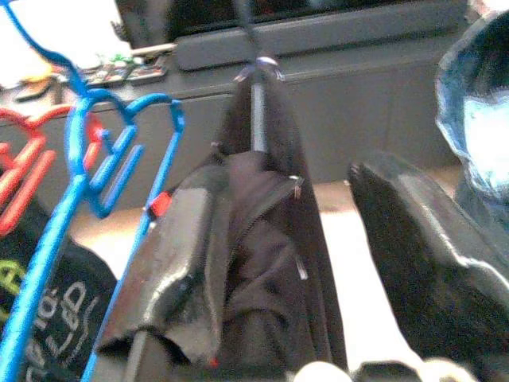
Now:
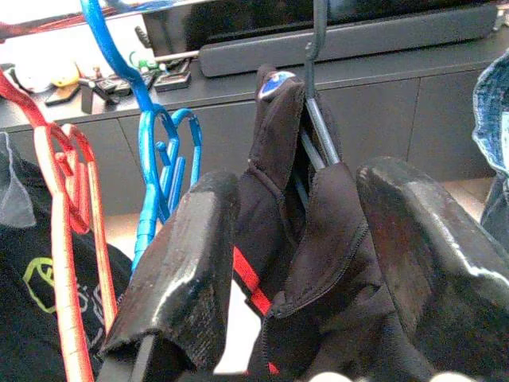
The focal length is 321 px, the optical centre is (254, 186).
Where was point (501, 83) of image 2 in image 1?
[461, 69]
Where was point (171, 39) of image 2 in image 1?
[147, 32]
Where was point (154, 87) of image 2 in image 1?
[129, 81]
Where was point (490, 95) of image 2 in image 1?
[451, 81]
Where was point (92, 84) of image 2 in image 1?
[64, 79]
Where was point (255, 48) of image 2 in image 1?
[231, 39]
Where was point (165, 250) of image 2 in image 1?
on the gripper
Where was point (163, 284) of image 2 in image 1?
on the gripper
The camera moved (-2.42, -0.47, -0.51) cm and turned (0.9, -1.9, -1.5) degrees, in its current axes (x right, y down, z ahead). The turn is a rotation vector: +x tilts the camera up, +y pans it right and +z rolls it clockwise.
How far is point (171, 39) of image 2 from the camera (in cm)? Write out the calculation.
Match in image 1: (147, 32)
Lens distortion: small
With the camera's turn undone = (147, 32) rotated by (-0.9, 1.9, 1.5) degrees = (163, 37)
Disparity in x = 163 - 171 = -8 px, too small to triangulate
Estimated depth ≈ 92.4 cm
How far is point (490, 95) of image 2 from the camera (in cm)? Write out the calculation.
Match in image 1: (451, 81)
Lens distortion: small
With the camera's turn undone = (451, 81) rotated by (-0.9, 1.9, 1.5) degrees = (468, 90)
Disparity in x = 468 - 490 = -22 px
Pixels from centre = 468 - 254 = 214 px
Depth = (focal length * move right - pixels from centre * move ahead) / disparity = (321 * (-2.42) - 214 * (-0.51)) / (-22) = (-776.82 - (-109.14)) / (-22) = -667.68 / (-22) = 30.3 cm
